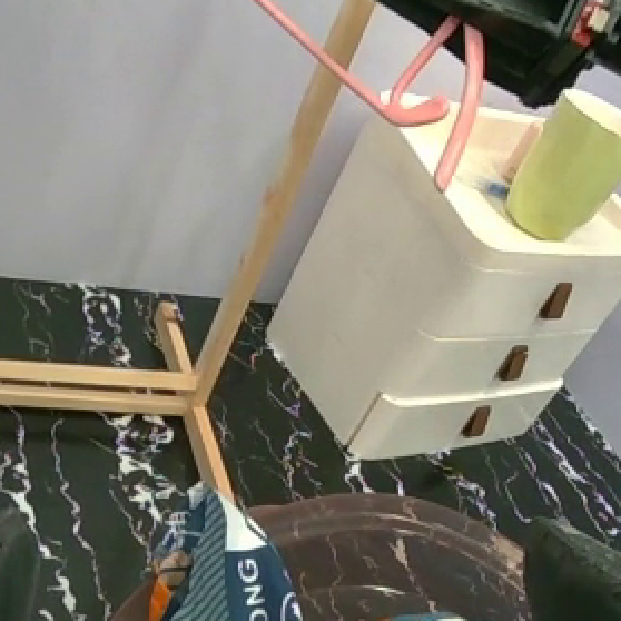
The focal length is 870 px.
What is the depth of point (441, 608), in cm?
66.7
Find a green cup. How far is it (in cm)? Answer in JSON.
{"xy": [586, 150], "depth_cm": 70.8}
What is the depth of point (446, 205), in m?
0.717
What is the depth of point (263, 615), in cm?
52.1
